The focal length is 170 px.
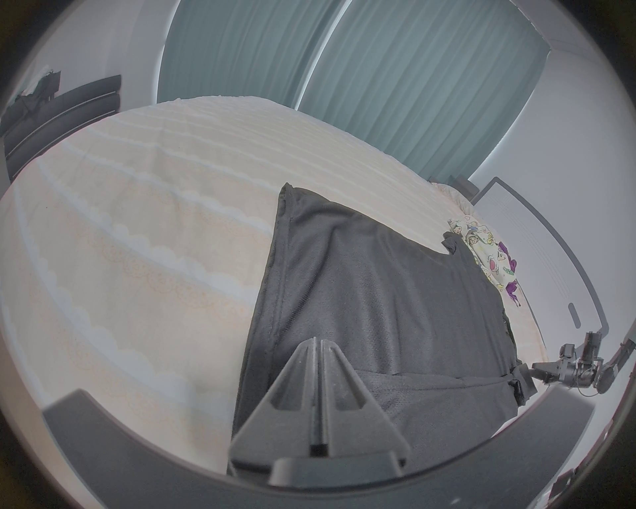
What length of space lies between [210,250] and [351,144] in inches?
33.01

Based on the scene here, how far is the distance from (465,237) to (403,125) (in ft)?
4.22

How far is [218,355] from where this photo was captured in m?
0.09

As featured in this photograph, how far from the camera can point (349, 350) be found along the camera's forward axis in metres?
0.12

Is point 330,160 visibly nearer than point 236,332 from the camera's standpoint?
No

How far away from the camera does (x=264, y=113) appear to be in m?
0.56

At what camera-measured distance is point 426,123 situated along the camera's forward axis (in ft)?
3.67

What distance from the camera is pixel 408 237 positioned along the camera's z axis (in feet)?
1.00

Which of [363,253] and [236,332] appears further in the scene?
[363,253]

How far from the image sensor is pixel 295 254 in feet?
0.53

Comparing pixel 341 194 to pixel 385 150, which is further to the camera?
pixel 385 150

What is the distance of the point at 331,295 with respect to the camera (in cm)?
15.1

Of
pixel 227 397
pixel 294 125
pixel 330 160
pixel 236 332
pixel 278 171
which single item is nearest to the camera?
pixel 227 397

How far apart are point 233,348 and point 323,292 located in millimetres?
85

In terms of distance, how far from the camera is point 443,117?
3.404 feet

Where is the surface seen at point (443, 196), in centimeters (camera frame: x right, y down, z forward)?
(94.9, -43.3, 107.2)

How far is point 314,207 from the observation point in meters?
0.21

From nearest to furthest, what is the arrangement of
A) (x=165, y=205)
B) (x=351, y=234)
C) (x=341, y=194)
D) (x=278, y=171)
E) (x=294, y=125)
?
(x=165, y=205) < (x=351, y=234) < (x=278, y=171) < (x=341, y=194) < (x=294, y=125)

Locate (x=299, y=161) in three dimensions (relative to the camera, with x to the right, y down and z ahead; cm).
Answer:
(-3.4, -19.1, 32.7)

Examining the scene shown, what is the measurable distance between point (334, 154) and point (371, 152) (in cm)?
49.7

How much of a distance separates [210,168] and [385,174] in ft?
1.87

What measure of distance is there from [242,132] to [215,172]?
22.0 centimetres

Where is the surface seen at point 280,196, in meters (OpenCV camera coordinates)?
(-0.047, -0.076, 0.218)
